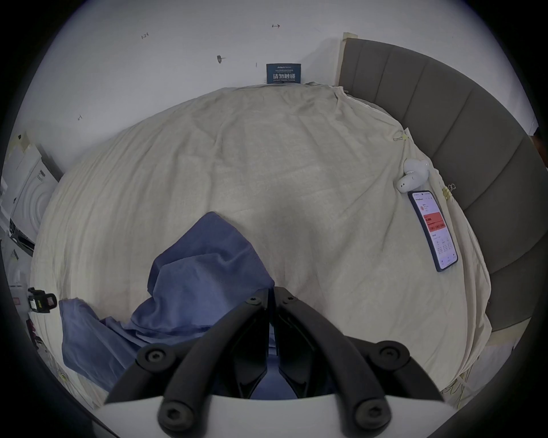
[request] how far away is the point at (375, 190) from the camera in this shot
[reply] 9.8 in
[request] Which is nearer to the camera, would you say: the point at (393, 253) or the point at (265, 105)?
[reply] the point at (393, 253)
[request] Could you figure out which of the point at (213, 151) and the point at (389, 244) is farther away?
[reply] the point at (213, 151)
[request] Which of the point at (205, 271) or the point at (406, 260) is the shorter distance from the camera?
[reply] the point at (205, 271)
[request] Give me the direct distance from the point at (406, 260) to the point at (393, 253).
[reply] 1.2 in
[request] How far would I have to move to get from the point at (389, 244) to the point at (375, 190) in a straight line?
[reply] 4.0 in
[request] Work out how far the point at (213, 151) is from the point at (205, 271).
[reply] 10.1 in
